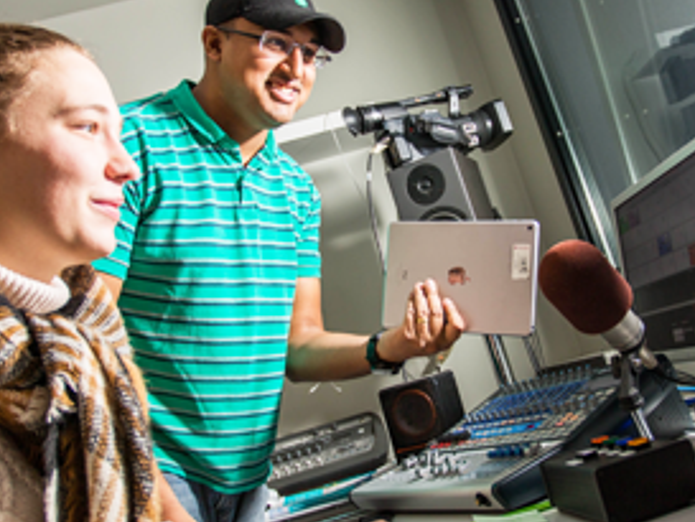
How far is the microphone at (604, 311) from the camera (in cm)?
106.8
